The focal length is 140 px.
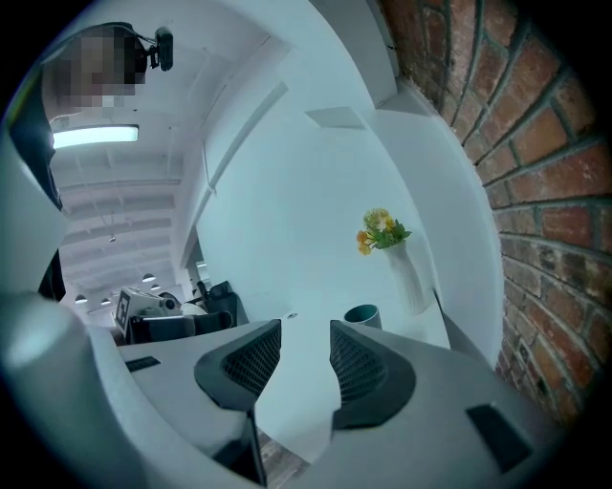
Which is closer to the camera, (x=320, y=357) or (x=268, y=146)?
(x=320, y=357)

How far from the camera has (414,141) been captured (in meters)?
0.296

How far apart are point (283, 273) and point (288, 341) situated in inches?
16.86

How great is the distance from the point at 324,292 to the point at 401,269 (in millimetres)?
453

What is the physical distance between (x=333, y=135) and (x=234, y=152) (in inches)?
36.36

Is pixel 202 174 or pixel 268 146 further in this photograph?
pixel 202 174

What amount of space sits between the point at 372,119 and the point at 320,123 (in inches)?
12.12

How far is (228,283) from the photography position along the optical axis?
1.499 m

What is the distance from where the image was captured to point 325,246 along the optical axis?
705 mm

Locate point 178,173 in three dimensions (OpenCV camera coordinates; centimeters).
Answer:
(-242.9, -139.4, 204.4)

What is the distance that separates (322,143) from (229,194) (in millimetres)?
953

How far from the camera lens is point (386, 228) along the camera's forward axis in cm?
37.0

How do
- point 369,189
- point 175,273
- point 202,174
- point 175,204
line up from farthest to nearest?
point 175,273, point 175,204, point 202,174, point 369,189

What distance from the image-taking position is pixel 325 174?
63.6 cm

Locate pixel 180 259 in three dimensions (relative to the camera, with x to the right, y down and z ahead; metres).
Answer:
(-3.279, 0.341, 3.069)

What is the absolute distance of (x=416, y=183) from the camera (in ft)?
1.061

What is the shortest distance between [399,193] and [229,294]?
5.586ft

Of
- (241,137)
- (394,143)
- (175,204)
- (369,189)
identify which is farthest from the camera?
(175,204)

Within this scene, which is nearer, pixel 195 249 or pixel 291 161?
pixel 291 161

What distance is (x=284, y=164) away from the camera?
763mm

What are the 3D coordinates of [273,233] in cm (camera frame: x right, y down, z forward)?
(-21.0, -8.2, 90.7)

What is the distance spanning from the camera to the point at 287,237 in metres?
0.841

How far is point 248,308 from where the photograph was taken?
1.318 m
